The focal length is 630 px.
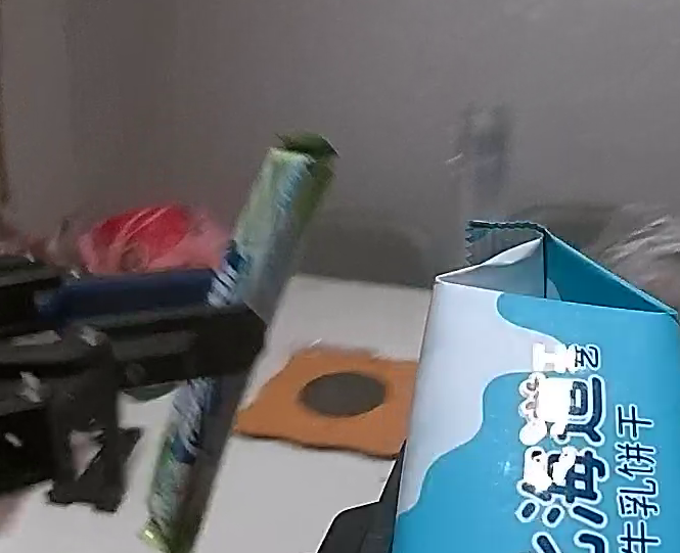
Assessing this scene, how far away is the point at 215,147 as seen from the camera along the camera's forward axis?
151.9 centimetres

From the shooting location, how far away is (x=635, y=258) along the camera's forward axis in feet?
1.876

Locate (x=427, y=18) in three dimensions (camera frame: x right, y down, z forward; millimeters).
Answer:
(156, -529, 1212)

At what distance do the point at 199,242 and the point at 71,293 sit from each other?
730 mm

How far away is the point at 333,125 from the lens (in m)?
1.373

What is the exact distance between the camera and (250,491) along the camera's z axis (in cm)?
52.9

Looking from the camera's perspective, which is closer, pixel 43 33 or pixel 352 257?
pixel 352 257

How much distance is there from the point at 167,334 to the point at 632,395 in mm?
107

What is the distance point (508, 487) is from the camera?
0.071m

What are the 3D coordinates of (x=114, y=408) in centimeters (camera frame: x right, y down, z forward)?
(-5.1, 2.7, 13.0)

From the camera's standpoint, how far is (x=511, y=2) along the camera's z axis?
112.7cm

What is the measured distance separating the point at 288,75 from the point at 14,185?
0.840 metres

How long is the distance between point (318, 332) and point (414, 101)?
653mm

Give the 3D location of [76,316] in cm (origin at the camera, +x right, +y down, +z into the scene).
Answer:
(-7.9, 1.1, 17.3)

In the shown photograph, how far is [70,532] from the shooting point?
482 millimetres

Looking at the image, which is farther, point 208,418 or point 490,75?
point 490,75

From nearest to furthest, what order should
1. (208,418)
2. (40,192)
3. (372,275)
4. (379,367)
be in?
(208,418), (379,367), (372,275), (40,192)

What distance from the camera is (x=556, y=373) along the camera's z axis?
80 millimetres

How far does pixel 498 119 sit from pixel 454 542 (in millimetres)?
568

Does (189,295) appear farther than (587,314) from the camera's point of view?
Yes

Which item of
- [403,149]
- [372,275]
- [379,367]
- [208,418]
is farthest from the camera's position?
[403,149]

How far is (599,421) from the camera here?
0.074 m

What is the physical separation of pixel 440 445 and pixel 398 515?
11 mm
